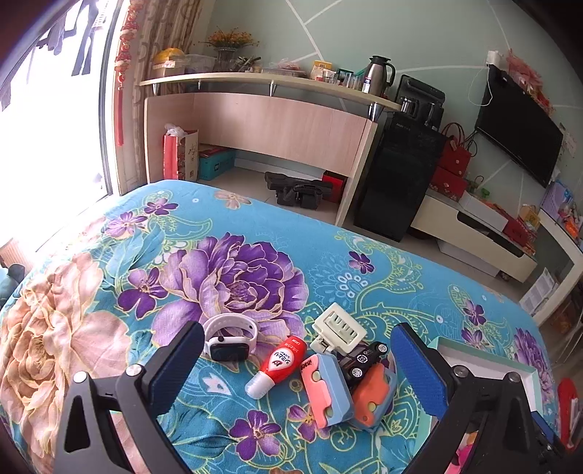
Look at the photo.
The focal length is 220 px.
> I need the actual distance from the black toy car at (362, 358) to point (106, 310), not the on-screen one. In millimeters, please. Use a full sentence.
The 3D distance between the black toy car at (362, 358) and point (106, 310) comes to 291 mm.
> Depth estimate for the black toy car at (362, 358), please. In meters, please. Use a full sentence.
Relative to the camera, the black toy car at (362, 358) sits at a depth of 0.199 m.
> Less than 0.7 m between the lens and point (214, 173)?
No.
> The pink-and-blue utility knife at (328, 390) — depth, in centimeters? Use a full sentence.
In camera coordinates, the pink-and-blue utility knife at (328, 390) has a depth of 16.5 cm.
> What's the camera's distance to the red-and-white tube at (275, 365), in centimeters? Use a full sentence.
The red-and-white tube at (275, 365) appears at a camera distance of 18.6 cm.
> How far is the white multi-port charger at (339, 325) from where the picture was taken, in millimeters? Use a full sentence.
From the viewpoint of this photo, the white multi-port charger at (339, 325) is 227 mm away.
